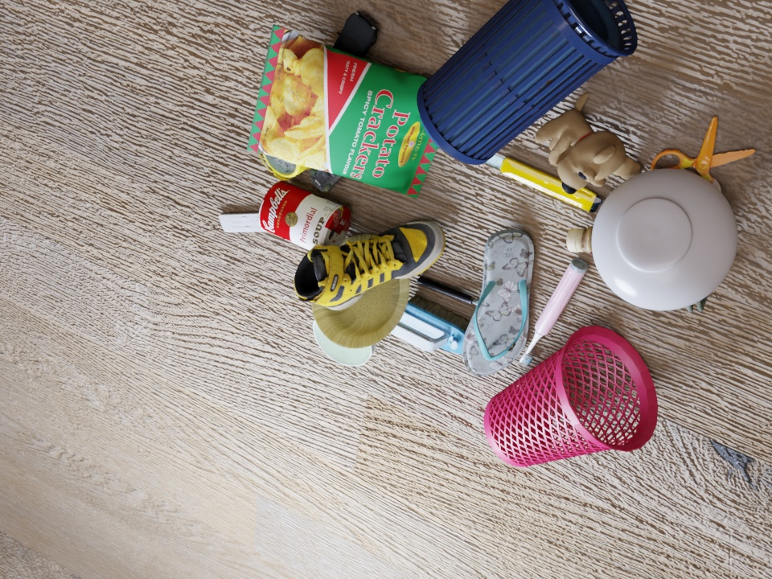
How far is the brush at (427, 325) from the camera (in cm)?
119.1
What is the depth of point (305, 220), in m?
1.120
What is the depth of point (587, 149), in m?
0.866
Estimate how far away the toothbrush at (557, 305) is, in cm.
111.5
